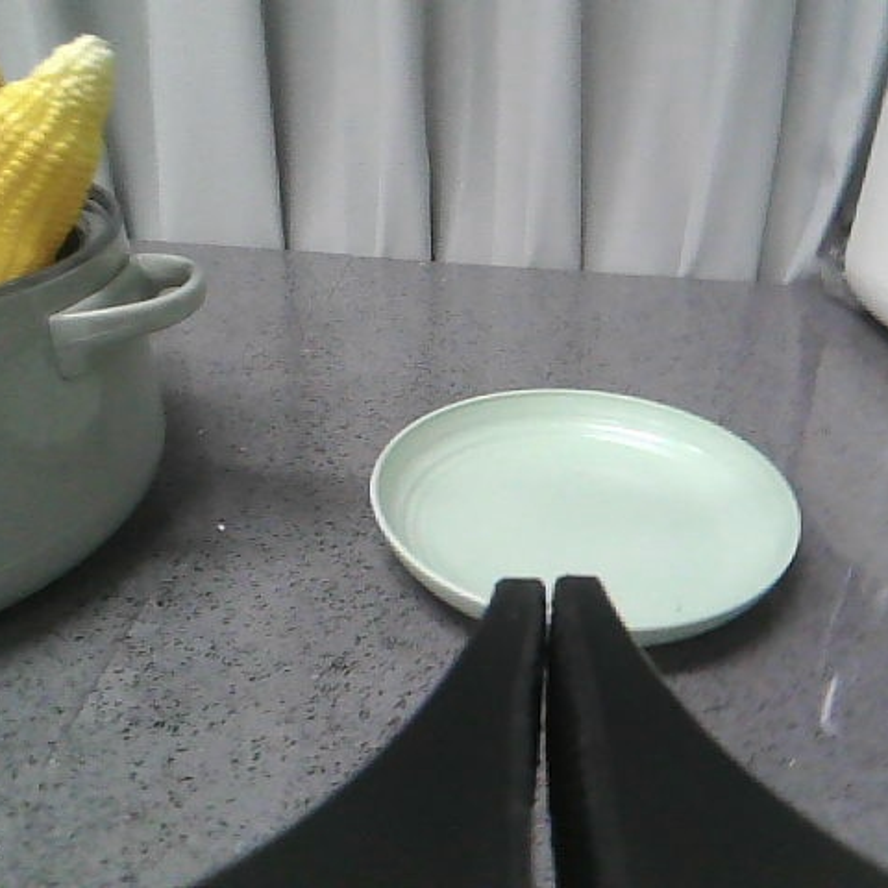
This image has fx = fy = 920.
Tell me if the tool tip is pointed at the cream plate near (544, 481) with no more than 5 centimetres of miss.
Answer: No
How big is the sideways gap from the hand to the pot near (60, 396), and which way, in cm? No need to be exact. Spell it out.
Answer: Left: seventeen centimetres
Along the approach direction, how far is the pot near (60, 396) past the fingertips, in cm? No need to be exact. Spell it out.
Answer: Twenty-one centimetres
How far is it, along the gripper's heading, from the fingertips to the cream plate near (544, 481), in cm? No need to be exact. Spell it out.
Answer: Thirty-one centimetres
